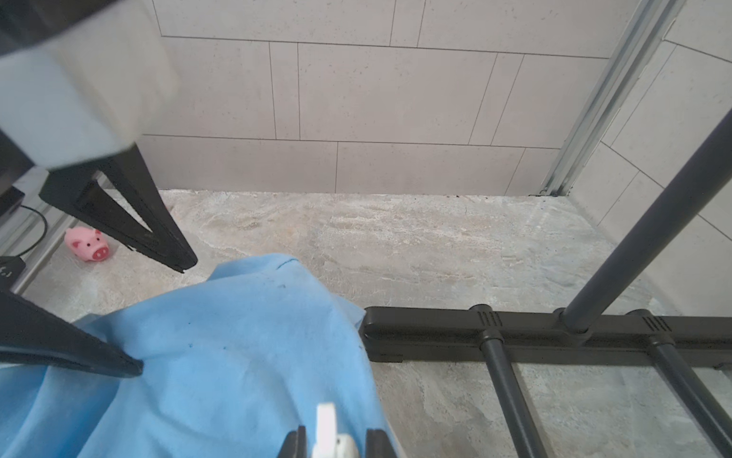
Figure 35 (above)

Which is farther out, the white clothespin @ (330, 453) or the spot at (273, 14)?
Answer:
spot at (273, 14)
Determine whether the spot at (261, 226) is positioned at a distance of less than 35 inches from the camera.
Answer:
Yes
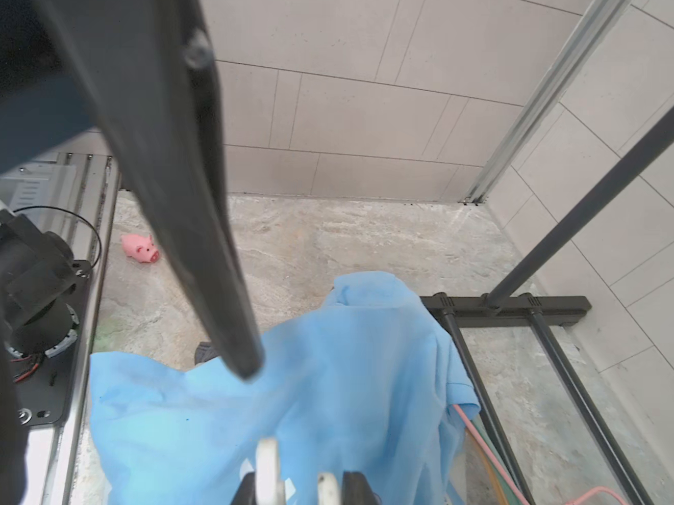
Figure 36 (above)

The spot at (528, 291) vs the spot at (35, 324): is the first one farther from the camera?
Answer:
Yes
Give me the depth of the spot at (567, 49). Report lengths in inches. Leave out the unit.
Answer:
25.0
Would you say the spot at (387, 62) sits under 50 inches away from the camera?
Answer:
Yes
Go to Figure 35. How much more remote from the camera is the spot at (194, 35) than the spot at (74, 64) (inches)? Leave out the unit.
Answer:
14.2
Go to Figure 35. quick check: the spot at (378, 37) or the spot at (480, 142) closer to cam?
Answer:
spot at (378, 37)
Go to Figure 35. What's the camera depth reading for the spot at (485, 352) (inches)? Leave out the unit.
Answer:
11.3
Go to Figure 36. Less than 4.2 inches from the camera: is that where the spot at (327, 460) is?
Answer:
No
